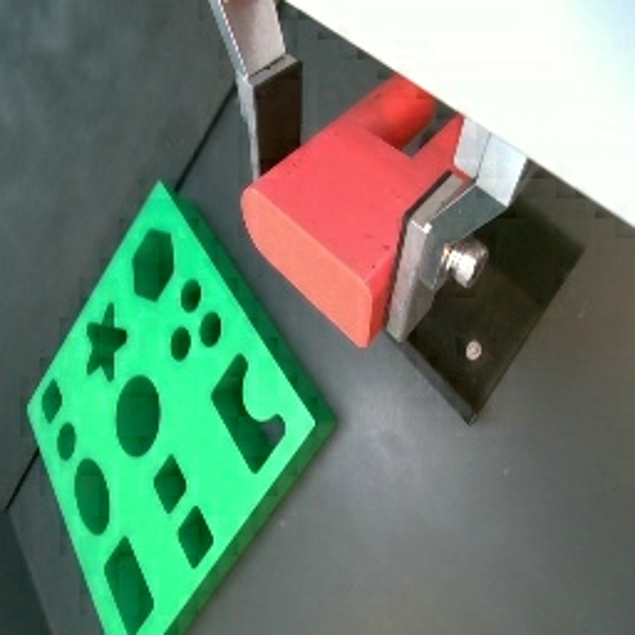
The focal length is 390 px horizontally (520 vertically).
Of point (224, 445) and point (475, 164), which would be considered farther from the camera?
point (224, 445)

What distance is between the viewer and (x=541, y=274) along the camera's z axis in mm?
255

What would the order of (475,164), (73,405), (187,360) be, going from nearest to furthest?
(475,164)
(187,360)
(73,405)

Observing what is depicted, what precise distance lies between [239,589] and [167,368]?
156mm

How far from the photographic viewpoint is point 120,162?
1.274ft

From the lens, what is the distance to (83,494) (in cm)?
36.0

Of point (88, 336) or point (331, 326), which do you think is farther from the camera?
point (88, 336)

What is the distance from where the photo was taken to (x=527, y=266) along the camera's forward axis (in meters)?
0.26

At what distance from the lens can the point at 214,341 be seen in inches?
13.18

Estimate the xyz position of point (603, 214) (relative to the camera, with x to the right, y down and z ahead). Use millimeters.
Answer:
(200, -54, 262)

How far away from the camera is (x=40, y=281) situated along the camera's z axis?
0.40 m

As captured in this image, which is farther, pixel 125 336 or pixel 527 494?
pixel 125 336

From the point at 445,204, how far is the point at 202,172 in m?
0.35

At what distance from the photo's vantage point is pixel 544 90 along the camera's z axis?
2.40 inches

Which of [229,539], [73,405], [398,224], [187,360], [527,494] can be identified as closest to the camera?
[398,224]

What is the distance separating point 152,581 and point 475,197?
324 mm

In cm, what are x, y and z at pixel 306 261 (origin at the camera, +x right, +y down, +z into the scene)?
(-0.1, -1.6, 14.1)

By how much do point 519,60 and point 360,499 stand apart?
0.908 feet

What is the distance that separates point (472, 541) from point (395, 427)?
0.08 m

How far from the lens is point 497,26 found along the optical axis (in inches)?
2.46

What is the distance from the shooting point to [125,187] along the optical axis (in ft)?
1.30

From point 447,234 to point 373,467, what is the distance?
218 mm

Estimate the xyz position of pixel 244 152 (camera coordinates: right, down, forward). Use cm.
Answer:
(-6.6, -12.6, 38.8)
